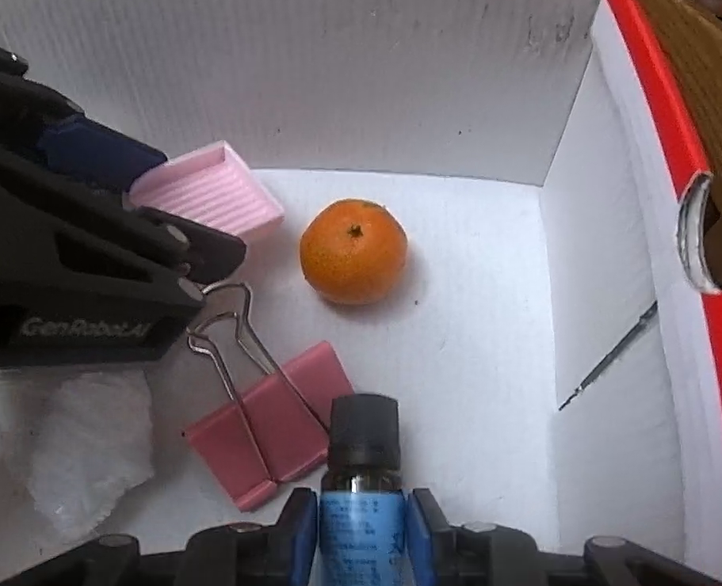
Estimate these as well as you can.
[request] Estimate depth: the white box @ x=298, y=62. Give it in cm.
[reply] Roughly 19.8 cm.
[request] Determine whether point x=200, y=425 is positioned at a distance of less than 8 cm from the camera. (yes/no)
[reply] No.
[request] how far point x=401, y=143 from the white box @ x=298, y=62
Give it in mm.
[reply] Roughly 54 mm.
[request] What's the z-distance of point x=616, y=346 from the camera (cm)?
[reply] Roughly 14.8 cm.
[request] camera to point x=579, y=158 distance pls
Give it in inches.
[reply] Roughly 7.5 in.
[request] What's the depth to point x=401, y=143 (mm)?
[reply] Roughly 229 mm.
